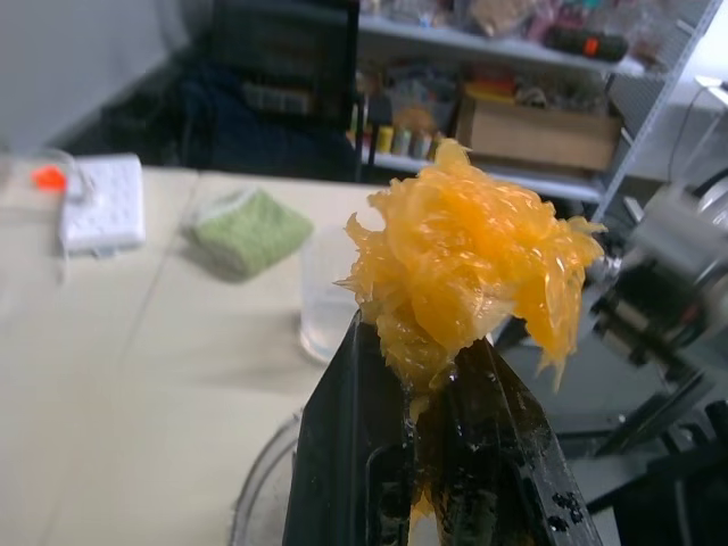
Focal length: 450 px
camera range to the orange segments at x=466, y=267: 7 centimeters
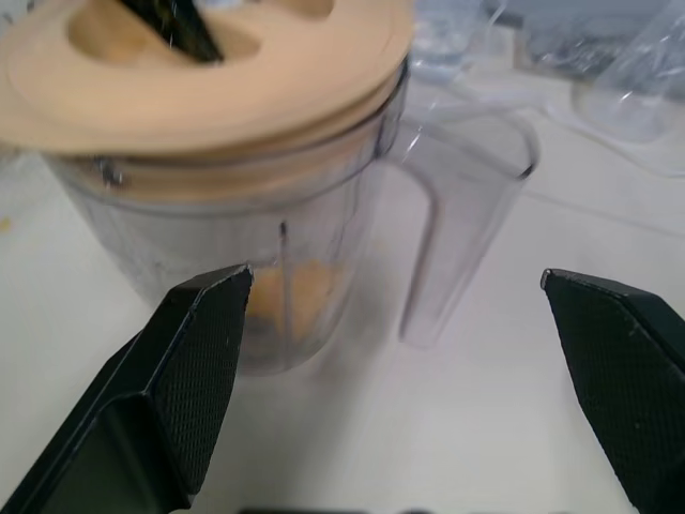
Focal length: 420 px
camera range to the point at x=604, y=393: 8 centimeters
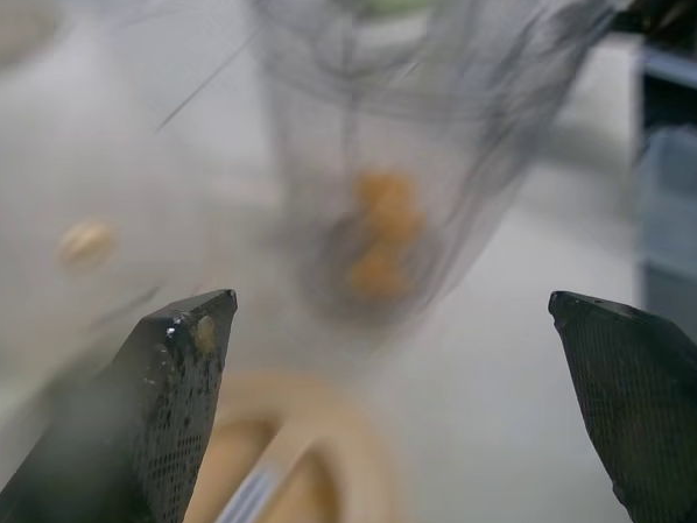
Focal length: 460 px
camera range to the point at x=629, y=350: 7 centimeters
